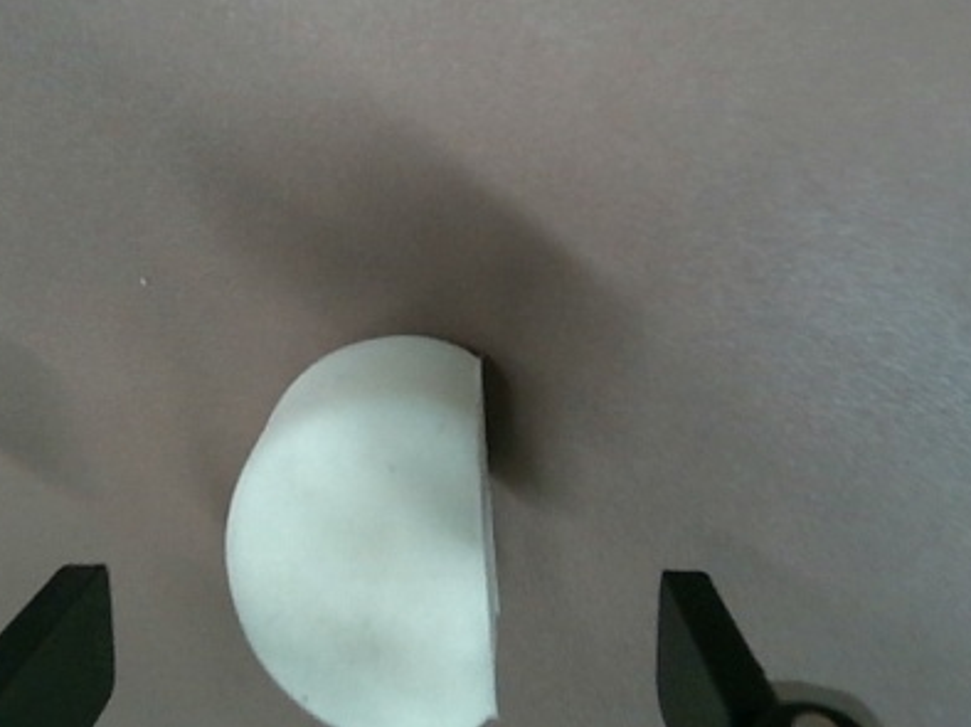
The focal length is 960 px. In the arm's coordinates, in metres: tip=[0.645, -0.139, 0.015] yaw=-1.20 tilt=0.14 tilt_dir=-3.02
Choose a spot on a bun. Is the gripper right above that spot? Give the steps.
Bun: at (368, 543)
Where the gripper would land: (383, 628)
Offset right in the image ≈ 0.000 m
Offset up in the image ≈ 0.022 m
Image right, in the arm's axes = (cos(yaw), sin(yaw)) = (cos(-1.20), sin(-1.20)) = (0.362, -0.932)
Image up, in the arm's axes = (-sin(yaw), cos(yaw)) = (0.932, 0.362)
Move = offset right * image right + offset up * image up = 0.000 * (0.362, -0.932) + 0.022 * (0.932, 0.362) = (0.021, 0.008) m
New position = tip + move = (0.645, -0.139) + (0.021, 0.008) = (0.666, -0.131) m
Length of the move = sqrt(0.021^2 + 0.008^2) = 0.022 m
Lined up (within 0.02 m)? 0.022 >= 0.02, so no
